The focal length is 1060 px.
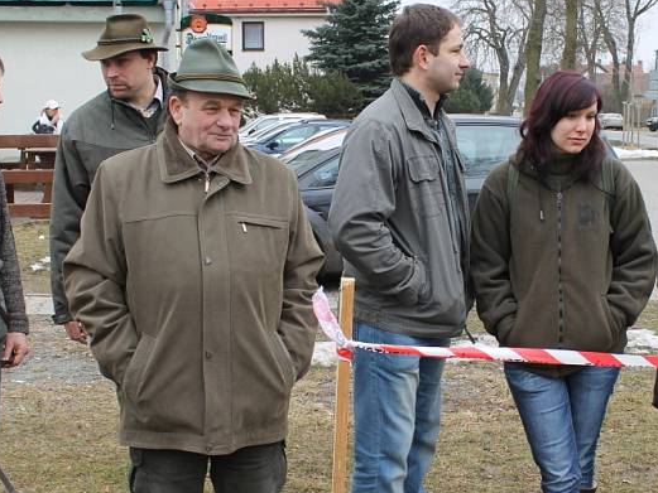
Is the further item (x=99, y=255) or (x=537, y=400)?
(x=537, y=400)

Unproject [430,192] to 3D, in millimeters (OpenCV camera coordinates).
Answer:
(363, -195, 3806)

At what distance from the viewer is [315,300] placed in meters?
3.55

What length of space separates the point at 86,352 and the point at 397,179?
5060 millimetres

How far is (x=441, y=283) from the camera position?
12.5ft

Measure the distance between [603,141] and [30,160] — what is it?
48.7 ft

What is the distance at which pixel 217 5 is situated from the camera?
63466 millimetres

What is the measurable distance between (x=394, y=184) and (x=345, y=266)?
45cm

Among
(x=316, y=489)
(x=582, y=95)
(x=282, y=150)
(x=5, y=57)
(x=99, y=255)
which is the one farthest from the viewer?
(x=5, y=57)

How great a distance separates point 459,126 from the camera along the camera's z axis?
11090 millimetres

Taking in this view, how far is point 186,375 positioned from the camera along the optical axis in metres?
3.05

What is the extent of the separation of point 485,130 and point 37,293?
16.2ft

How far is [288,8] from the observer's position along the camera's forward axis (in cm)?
6160

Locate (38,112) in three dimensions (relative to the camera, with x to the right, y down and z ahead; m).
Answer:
(-6.14, -2.83, 22.86)

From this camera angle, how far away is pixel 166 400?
10.0 feet

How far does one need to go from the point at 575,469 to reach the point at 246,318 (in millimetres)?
1499

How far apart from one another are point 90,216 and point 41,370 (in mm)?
4901

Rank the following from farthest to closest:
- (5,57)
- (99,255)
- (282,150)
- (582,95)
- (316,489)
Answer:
(5,57), (282,150), (316,489), (582,95), (99,255)

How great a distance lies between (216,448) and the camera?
306 cm

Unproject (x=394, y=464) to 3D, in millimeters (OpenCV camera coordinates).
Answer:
(242, 806, 3893)

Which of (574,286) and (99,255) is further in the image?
(574,286)

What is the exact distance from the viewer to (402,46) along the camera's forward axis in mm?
3920
